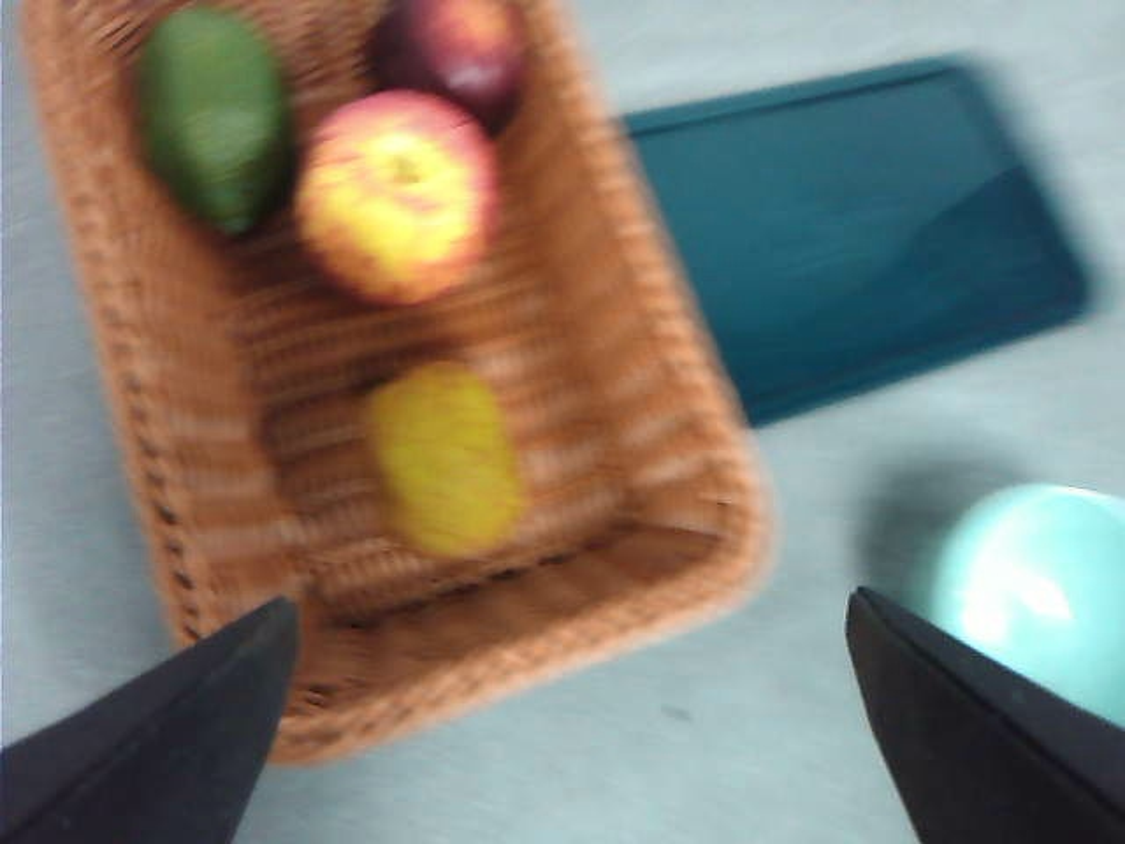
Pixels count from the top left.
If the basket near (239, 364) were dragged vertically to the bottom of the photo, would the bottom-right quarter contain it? no
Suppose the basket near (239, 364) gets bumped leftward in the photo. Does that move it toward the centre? no
